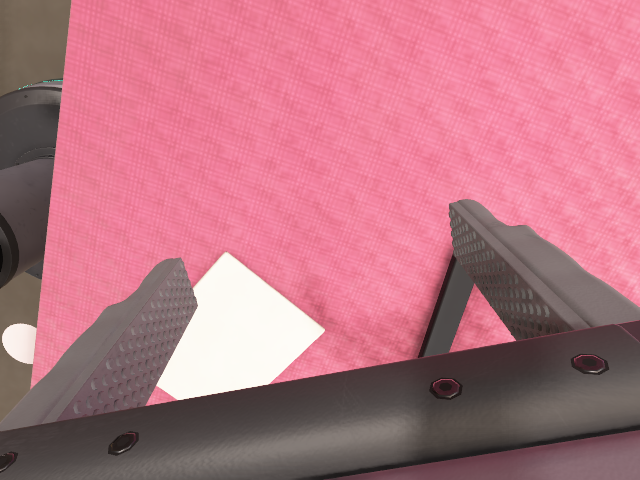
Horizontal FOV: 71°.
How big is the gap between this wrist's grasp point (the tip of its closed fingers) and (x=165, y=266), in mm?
61

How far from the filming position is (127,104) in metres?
0.33

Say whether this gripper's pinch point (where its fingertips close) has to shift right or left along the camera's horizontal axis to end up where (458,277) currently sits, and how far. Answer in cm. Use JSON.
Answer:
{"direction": "right", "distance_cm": 11.2}

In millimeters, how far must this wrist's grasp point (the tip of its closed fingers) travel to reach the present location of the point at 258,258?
188

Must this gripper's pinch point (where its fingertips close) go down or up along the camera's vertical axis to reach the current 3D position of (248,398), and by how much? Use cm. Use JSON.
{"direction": "down", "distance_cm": 1.9}

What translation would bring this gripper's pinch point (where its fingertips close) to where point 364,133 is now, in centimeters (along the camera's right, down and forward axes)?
(3.4, -8.6, 14.4)

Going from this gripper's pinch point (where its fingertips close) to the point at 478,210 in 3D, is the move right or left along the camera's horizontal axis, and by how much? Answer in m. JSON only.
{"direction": "right", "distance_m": 0.058}

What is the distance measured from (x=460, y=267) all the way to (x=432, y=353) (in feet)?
0.27

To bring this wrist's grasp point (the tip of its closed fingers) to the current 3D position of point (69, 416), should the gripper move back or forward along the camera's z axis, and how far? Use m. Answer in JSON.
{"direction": "back", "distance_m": 0.083}

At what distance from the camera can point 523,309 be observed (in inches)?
4.47

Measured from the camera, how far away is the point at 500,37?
30.4cm

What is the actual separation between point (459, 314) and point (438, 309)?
18mm

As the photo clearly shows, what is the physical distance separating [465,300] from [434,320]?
0.03m

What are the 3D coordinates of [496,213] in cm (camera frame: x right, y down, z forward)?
(13.8, -2.1, 34.8)

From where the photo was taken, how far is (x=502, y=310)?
13.4 centimetres

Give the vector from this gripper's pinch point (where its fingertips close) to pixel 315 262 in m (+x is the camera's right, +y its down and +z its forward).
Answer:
(-0.003, 0.012, 0.181)

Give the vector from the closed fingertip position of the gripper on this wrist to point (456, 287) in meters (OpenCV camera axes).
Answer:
(0.111, 0.031, 0.174)

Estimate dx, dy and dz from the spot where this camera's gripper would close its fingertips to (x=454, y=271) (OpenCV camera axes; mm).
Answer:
(108, 18, 169)

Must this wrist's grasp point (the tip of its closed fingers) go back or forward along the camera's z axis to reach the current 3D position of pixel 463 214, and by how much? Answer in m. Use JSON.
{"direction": "back", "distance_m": 0.024}

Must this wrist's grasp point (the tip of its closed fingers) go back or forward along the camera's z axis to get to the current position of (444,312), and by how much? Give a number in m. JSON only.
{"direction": "forward", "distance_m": 0.182}
